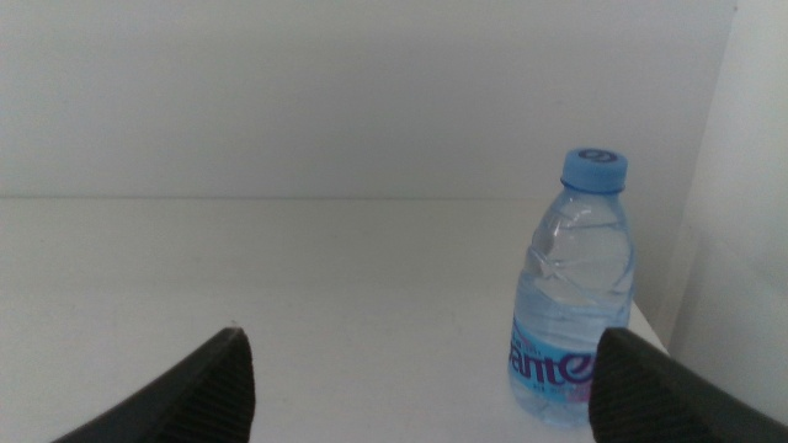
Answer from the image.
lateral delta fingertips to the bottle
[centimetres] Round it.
9 centimetres to the right.
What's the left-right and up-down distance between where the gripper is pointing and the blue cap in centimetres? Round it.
9 centimetres to the right, 0 centimetres up.
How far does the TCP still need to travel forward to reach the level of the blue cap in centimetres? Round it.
17 centimetres.
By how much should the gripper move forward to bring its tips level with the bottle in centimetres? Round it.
17 centimetres.
